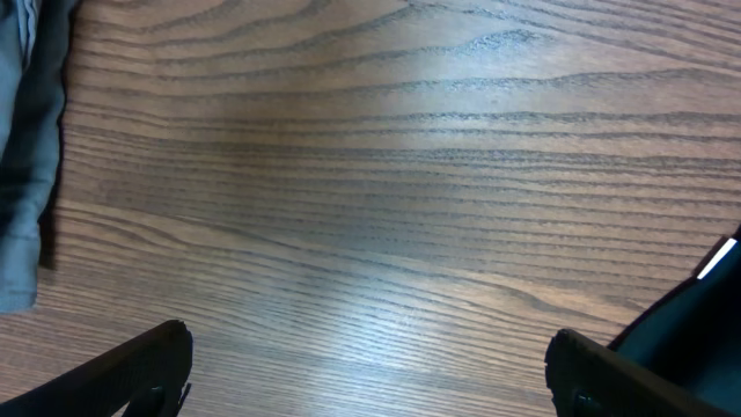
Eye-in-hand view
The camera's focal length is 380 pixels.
Along the approach axis only, how far from the fingertips to the grey garment at pixel (x=27, y=126)? A rough figure will do.
Answer:
10 cm
Tell me the sideways distance I'd have to cover to line up with the grey garment at pixel (x=27, y=126). A rough figure will do.
Answer:
16 cm left
Do the fingers need to come up or go down in the wrist cam's view to aim at the grey garment at pixel (x=27, y=126)?
Answer:
up
